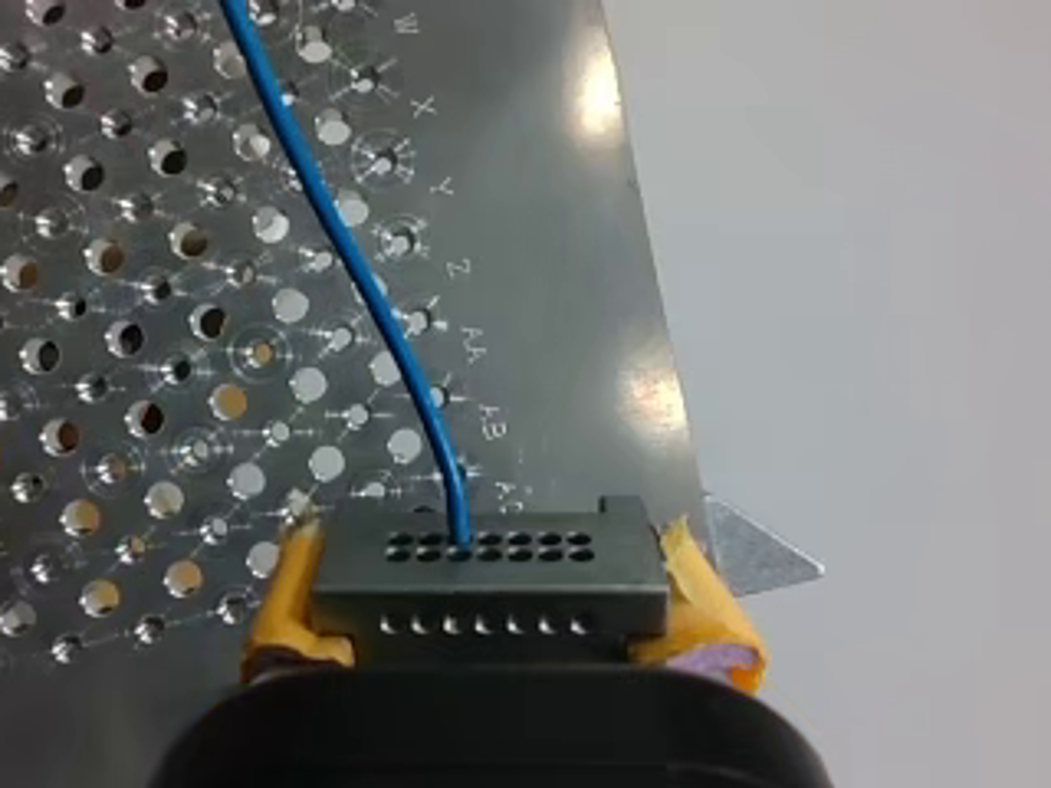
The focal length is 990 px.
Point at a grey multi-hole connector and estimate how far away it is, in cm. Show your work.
Pixel: (543, 595)
Opposite edges: (312, 591), (663, 578)
Size in pixels = √((663 − 312)² + (591 − 578)²) = 351 px
Real size ≈ 4.3 cm
Distance from the camera = focal length × real size ÷ size in pixels = 990 × 4.3 ÷ 351 = 12.1 cm
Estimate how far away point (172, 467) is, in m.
0.24
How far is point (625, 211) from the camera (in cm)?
25.2
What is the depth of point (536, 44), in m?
0.25
